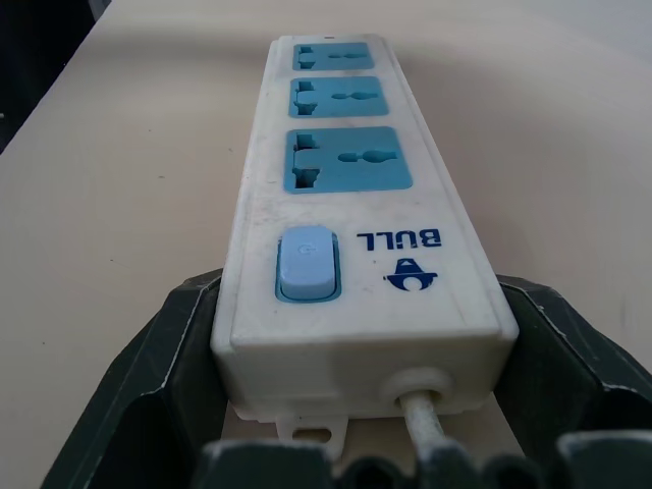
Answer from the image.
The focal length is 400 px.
From the viewpoint of this photo, the light-blue switch @ (306, 262) is 7.5cm away.
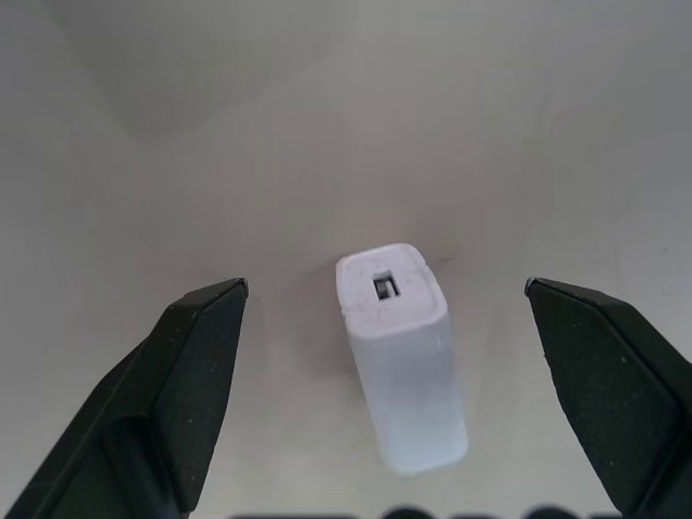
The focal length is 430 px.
From the viewpoint of this photo, the white charger @ (397, 351) is 8.5cm away.
